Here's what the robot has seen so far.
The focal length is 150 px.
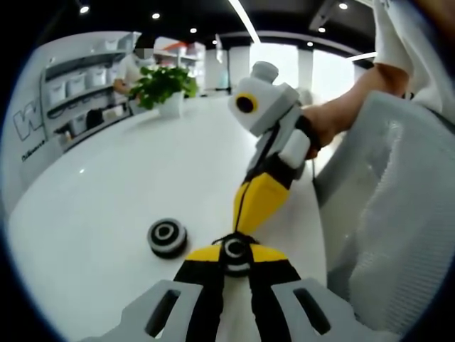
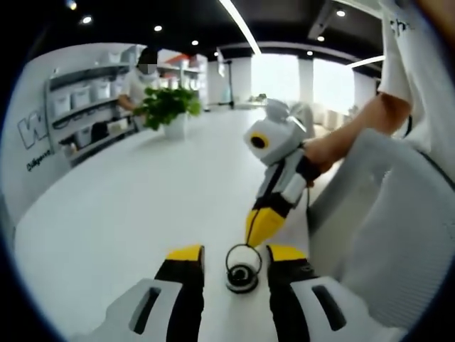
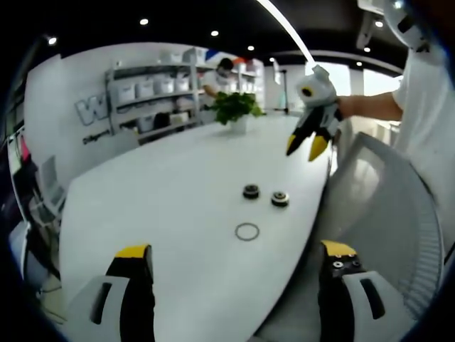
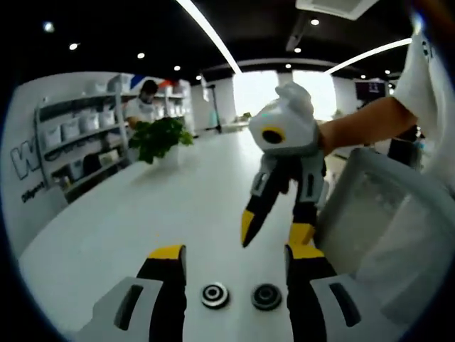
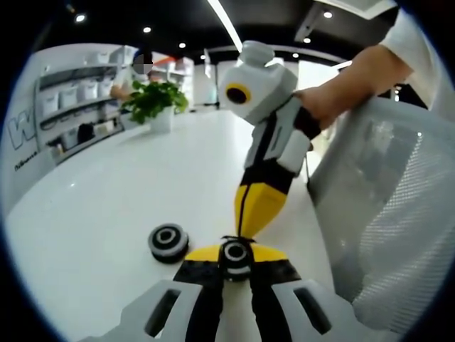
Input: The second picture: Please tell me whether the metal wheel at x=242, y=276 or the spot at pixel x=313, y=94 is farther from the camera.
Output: the spot at pixel x=313, y=94
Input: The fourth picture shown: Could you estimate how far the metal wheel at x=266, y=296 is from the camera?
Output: 14.9 centimetres
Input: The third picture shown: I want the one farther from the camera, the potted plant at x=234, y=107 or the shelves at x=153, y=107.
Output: the shelves
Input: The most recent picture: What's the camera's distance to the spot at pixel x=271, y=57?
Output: 11.6 centimetres
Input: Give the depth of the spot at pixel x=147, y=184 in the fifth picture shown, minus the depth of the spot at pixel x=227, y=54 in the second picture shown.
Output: -397.2 centimetres
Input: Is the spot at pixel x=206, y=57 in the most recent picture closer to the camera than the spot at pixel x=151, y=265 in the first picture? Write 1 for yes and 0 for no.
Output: 0
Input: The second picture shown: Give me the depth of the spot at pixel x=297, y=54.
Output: 357.5 centimetres
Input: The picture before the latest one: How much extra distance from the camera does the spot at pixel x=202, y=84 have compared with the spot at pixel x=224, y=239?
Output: 148.6 centimetres
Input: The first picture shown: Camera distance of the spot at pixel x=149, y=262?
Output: 12.1 centimetres
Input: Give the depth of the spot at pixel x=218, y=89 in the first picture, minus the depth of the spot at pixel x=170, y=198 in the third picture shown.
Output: 136.5 centimetres
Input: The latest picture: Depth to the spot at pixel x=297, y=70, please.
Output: 401.5 centimetres
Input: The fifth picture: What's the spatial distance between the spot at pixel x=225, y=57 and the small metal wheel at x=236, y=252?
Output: 595.4 centimetres
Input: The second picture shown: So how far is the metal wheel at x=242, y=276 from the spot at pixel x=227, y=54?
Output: 607.2 centimetres
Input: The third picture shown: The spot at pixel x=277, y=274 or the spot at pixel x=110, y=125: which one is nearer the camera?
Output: the spot at pixel x=277, y=274
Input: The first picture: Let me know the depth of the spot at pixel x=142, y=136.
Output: 46.9 centimetres
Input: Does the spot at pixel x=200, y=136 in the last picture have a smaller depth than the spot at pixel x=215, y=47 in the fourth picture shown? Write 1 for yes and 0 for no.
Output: 1
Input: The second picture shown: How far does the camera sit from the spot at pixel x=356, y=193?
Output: 17.5 centimetres
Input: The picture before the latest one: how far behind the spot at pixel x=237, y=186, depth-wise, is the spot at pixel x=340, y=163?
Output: 137.5 centimetres
